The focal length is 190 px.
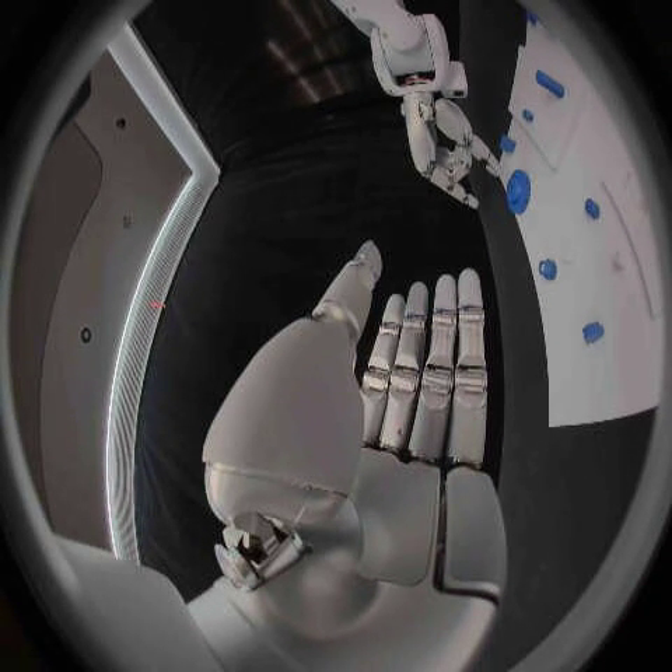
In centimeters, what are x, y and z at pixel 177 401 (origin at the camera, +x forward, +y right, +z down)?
(69.2, -75.6, 24.4)

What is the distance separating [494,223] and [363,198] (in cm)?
65.4

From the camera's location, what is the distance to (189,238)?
106.5 centimetres

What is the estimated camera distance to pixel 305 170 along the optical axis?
996 mm

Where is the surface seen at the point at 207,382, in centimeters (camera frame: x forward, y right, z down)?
(68.8, -54.6, 15.6)

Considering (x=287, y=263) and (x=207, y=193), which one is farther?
(x=207, y=193)

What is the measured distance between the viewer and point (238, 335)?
0.72 m

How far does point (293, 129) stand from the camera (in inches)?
42.58

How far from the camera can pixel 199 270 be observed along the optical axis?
0.92 metres

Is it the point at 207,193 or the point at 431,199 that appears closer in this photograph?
the point at 431,199

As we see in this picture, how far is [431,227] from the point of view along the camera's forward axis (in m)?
0.71

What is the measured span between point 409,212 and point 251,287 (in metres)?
0.75

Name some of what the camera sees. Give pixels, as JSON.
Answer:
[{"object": "gear", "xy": [520, 189]}]

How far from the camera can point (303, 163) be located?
103.2 centimetres

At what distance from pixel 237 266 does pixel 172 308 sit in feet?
1.64

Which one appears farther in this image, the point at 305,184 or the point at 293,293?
the point at 305,184

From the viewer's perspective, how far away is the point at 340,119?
102.8 centimetres

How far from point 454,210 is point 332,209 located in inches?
22.53
